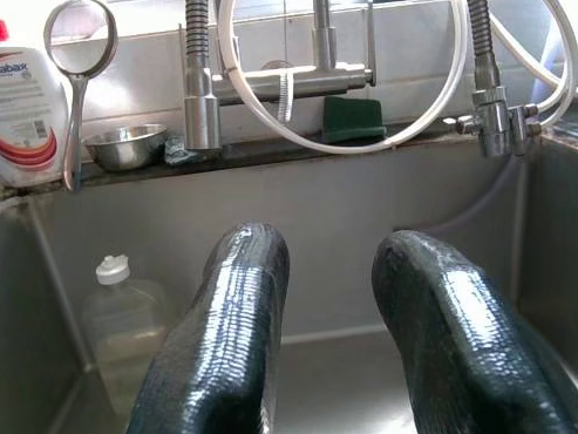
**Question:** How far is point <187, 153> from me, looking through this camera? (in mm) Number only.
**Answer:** 463

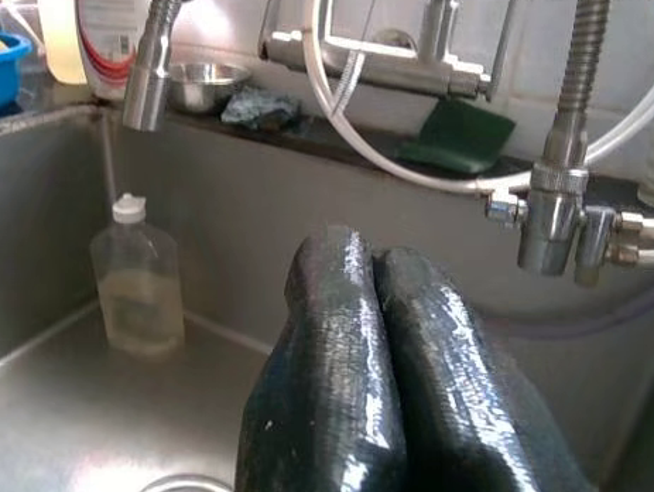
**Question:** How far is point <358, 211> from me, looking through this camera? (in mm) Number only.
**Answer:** 453

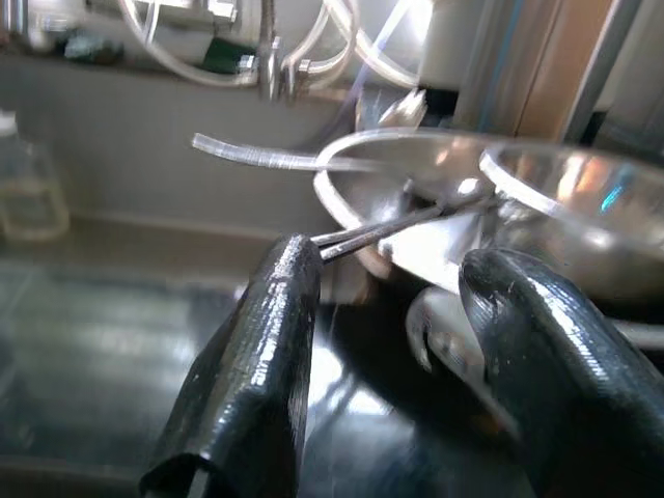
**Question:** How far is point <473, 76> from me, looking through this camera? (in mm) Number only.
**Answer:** 348

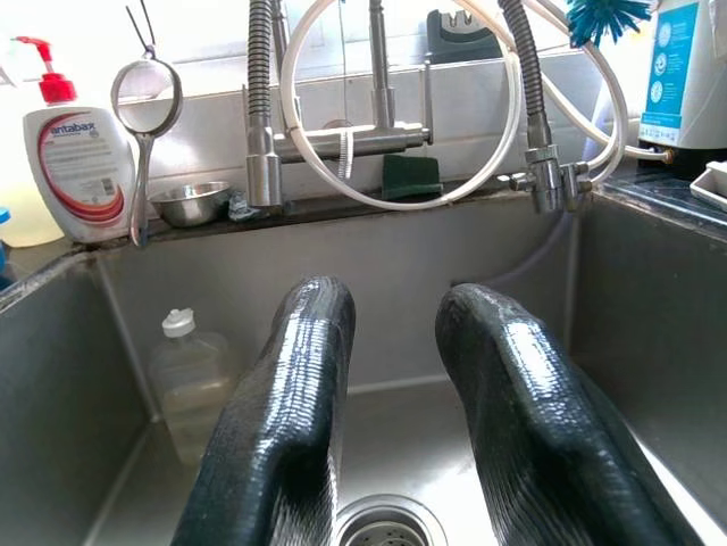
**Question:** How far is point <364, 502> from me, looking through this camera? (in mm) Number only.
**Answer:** 418

